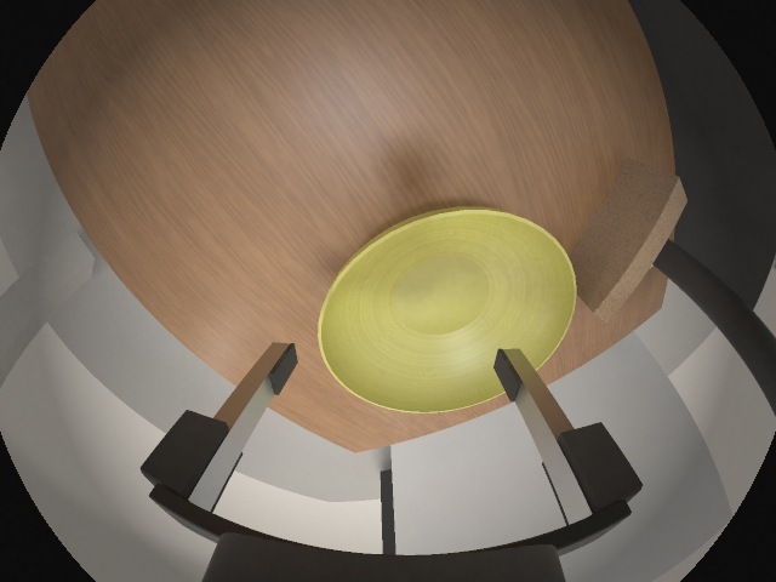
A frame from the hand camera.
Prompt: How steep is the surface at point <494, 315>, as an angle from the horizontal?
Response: About 28 deg.

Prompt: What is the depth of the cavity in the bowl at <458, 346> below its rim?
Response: About 0.069 metres.

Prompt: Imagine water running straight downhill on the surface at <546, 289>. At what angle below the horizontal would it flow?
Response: About 50 deg.

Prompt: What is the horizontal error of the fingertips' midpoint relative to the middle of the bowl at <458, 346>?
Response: About 0.086 metres.

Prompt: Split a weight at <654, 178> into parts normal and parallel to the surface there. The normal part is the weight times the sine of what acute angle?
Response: About 0 deg.

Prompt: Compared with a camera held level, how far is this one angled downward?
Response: About 55 deg.

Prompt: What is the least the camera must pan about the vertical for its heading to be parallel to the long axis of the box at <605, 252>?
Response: About 28 deg.

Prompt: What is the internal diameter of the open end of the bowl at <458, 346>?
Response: About 0.235 metres.

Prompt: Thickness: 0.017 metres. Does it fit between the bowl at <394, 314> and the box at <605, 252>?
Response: Yep.

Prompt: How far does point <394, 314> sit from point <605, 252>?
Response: About 0.243 metres.

